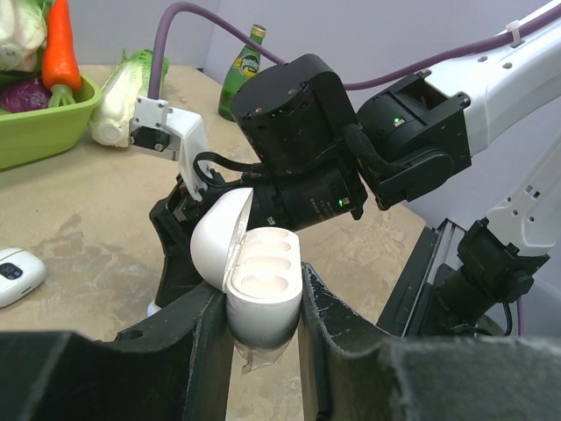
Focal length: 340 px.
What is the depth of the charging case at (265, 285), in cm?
12.2
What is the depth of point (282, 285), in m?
0.11
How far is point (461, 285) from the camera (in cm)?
46.1
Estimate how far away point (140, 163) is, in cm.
49.1
